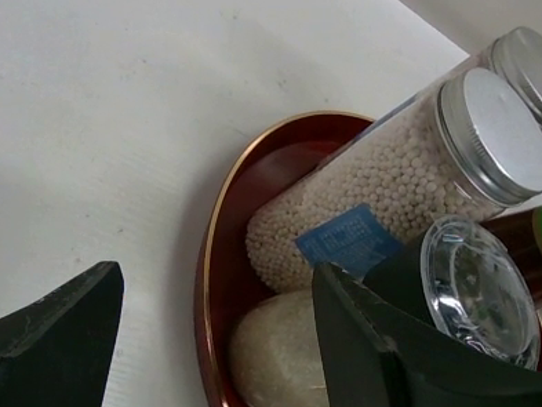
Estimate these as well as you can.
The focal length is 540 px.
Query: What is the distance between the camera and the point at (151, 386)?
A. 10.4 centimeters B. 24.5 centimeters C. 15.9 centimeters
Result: B.
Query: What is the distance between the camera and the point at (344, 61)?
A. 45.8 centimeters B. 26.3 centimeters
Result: A.
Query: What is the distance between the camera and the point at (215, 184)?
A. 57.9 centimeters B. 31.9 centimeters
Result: B.
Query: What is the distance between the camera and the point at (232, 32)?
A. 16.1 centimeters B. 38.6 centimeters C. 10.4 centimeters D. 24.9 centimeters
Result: B.
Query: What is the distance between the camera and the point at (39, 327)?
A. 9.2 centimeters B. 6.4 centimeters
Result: A.
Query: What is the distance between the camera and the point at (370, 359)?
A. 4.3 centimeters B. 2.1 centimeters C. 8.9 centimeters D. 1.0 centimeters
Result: C.
